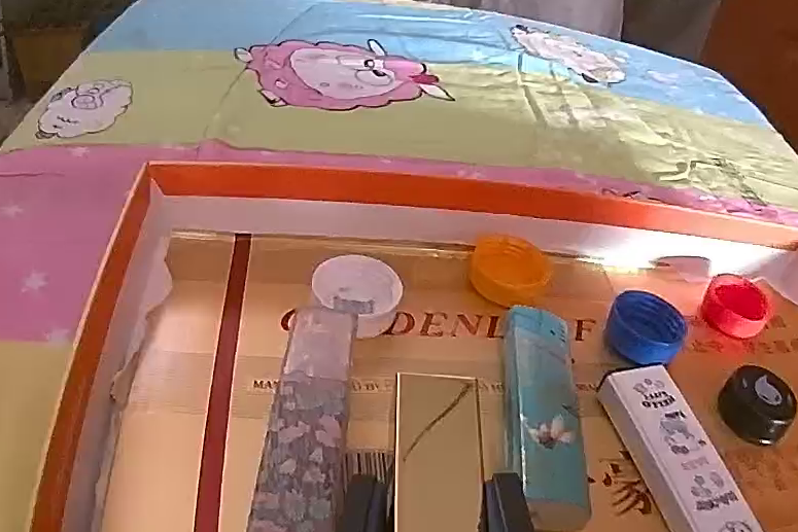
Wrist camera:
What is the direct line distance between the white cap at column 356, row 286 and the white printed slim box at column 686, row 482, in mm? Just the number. 122
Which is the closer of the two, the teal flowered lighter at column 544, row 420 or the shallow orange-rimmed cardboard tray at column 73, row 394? shallow orange-rimmed cardboard tray
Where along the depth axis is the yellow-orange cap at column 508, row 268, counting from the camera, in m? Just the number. 0.234
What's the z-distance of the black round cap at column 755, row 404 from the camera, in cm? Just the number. 20.0
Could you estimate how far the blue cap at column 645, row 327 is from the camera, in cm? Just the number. 22.0
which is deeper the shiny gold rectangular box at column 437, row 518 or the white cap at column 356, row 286 white cap
